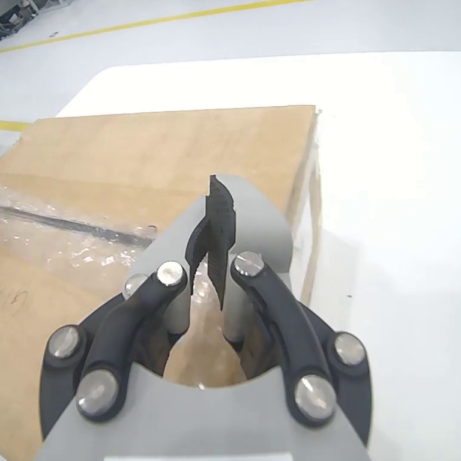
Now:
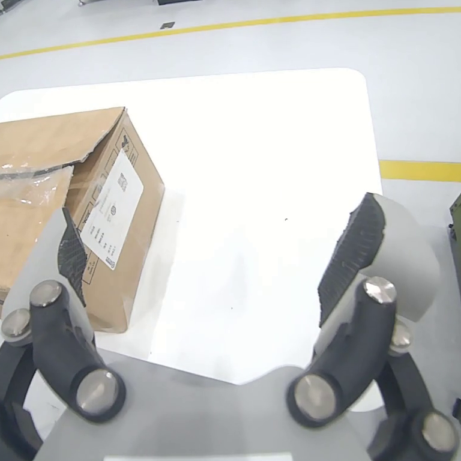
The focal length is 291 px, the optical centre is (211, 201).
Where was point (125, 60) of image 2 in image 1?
[218, 35]
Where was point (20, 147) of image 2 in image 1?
[130, 168]
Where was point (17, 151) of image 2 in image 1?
[125, 174]
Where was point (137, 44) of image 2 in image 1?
[232, 17]
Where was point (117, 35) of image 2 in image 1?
[211, 8]
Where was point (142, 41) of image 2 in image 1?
[238, 14]
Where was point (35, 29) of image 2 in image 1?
[130, 2]
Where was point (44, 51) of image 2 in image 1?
[138, 26]
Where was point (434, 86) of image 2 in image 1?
out of view
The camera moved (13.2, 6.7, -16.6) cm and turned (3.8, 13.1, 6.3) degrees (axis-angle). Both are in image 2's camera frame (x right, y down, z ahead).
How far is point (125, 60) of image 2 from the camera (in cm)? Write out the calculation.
Match in image 1: (218, 35)
Lens distortion: small
With the camera's turn undone = (218, 35) rotated by (-3.8, -13.1, -6.3) degrees = (134, 59)
Shift in x = 134 - 125 = 9 px, too small to triangulate
Depth by eye: about 223.5 cm
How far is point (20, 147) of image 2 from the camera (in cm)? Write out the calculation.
Match in image 1: (130, 168)
Lens distortion: small
With the camera's turn undone = (130, 168) rotated by (-3.8, -13.1, -6.3) degrees = (50, 199)
Shift in y = 199 - 147 = 52 px
Pixels from centre = 199 - 201 = -2 px
Depth = (focal length * move down - pixels from centre * move ahead) / shift = (291 * 6.7 - (-2) * (-16.6)) / 52 = (1949.7 - 33.2) / 52 = 1916.5 / 52 = 36.9 cm
